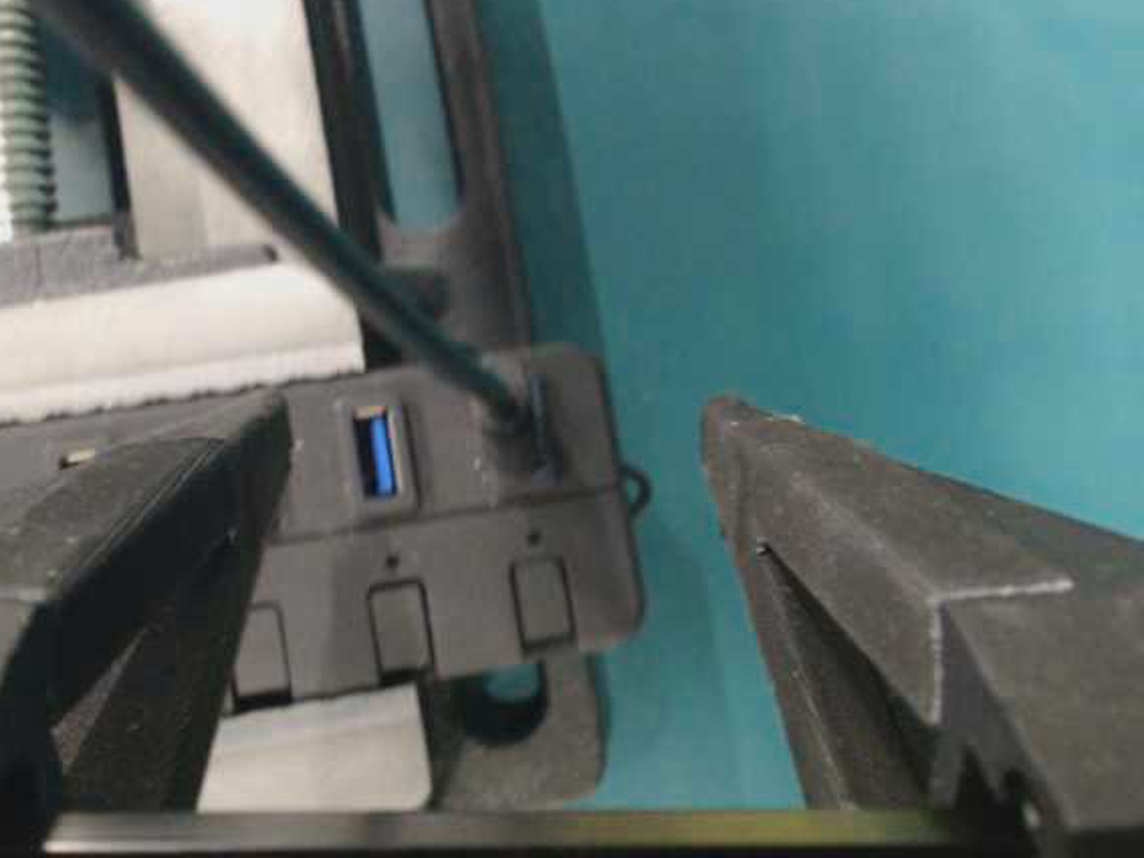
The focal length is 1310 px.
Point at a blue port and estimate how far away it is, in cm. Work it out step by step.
Pixel: (374, 443)
Edges: (371, 408), (381, 498)
Span in pixels = sqrt((381 - 371)^2 + (498 - 408)^2) = 91 px
Physical span: about 1.3 cm
Depth = focal length * physical span / span in pixels = 1310 * 1.3 / 91 = 18.7 cm
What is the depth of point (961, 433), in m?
0.251
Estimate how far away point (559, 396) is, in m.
0.193
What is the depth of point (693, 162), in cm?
25.7
